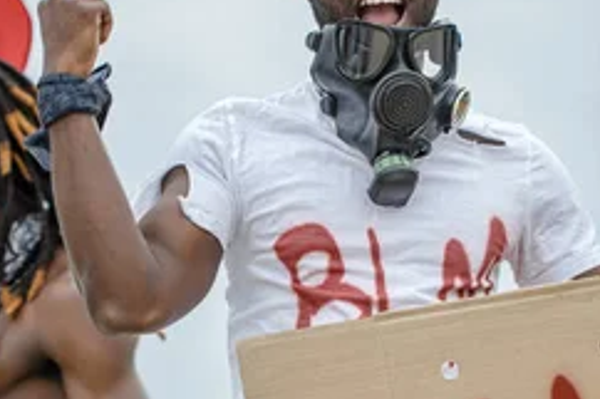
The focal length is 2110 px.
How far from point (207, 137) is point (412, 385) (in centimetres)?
69

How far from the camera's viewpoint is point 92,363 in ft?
17.3

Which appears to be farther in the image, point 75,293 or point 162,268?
point 75,293

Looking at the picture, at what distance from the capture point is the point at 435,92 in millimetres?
3531

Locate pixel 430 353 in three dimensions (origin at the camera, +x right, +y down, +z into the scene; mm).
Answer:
(192, 227, 3105)

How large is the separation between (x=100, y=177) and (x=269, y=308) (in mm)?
352

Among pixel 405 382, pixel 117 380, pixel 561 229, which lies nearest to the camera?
pixel 405 382

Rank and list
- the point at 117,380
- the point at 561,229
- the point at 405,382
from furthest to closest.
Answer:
the point at 117,380
the point at 561,229
the point at 405,382

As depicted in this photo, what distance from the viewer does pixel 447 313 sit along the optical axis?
3117 mm

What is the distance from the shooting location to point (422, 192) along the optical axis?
3527 millimetres

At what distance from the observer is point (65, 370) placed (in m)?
5.31

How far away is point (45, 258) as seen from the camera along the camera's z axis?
18.2 ft

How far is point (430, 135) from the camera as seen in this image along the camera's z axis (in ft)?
11.5

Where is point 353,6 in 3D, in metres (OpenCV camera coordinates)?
(0.09, -0.33, 3.66)

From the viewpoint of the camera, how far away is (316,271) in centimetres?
344

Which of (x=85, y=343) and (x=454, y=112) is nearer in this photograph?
(x=454, y=112)

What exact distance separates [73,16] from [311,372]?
768mm

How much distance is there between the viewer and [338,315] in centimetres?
339

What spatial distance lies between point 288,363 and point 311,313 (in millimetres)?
311

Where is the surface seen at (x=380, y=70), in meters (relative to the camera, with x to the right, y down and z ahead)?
(0.13, -0.22, 3.53)

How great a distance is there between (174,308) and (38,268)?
217 centimetres

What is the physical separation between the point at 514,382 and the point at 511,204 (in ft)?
1.83

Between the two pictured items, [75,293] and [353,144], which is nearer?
[353,144]
